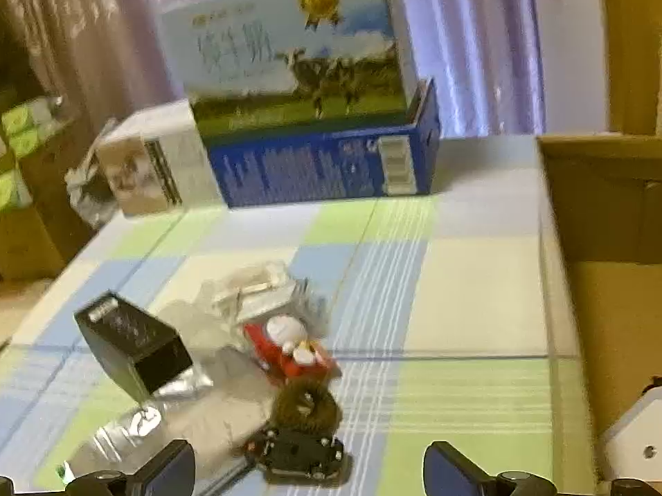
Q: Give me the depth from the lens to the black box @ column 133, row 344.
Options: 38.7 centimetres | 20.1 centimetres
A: 38.7 centimetres
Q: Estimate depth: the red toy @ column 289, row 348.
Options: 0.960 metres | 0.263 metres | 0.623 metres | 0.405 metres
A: 0.405 metres
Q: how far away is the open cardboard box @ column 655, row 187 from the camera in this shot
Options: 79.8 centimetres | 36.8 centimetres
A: 36.8 centimetres
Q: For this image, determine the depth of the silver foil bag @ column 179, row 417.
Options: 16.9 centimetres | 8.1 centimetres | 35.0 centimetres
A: 35.0 centimetres
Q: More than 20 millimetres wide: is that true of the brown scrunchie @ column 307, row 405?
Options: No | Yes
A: Yes
